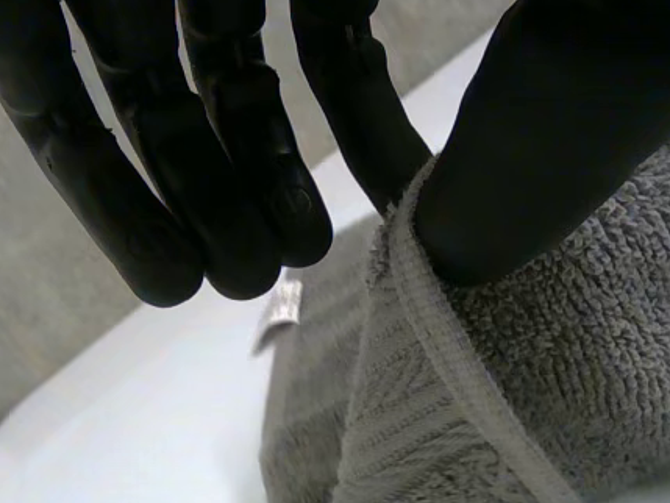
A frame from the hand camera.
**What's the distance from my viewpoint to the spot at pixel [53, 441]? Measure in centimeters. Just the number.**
46.1

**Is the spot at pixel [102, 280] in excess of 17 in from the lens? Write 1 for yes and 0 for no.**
1

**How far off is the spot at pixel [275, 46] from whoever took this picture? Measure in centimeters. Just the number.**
63.8

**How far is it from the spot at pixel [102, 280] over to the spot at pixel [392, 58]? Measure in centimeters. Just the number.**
39.4

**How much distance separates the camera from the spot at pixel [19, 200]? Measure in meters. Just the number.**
0.586

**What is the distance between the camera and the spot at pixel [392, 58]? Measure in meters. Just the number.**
0.694

